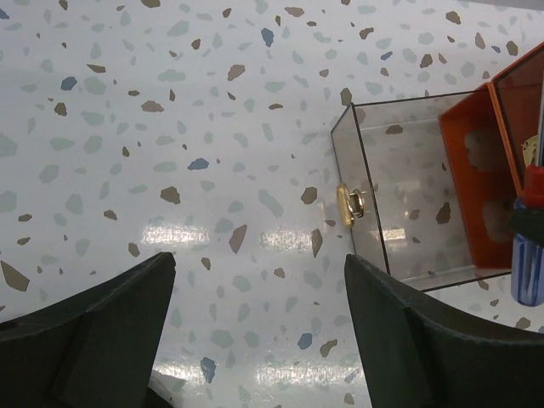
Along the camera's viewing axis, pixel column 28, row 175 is 0.29 meters out.
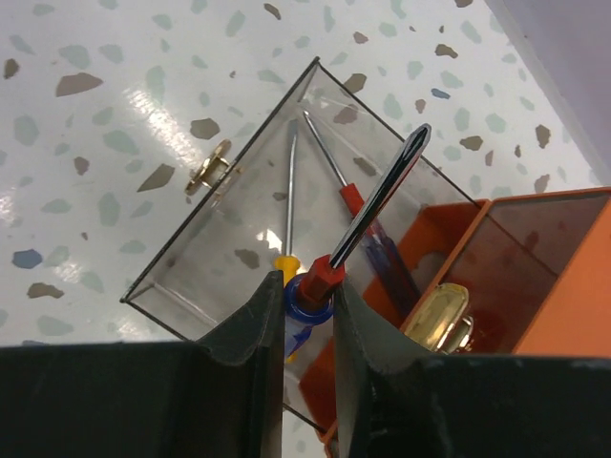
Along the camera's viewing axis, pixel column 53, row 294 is 0.23 meters out.
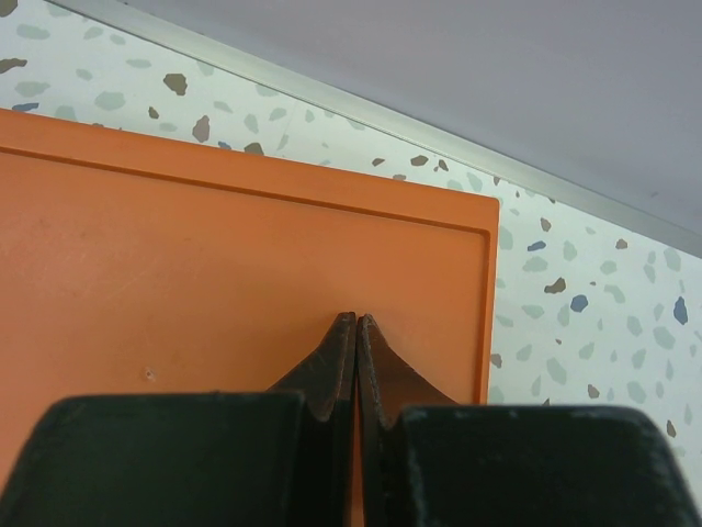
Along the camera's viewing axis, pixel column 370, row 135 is 0.33 meters out.
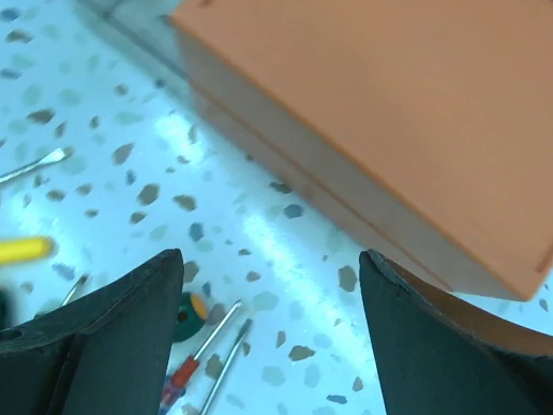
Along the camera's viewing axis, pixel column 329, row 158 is 0.23 meters out.
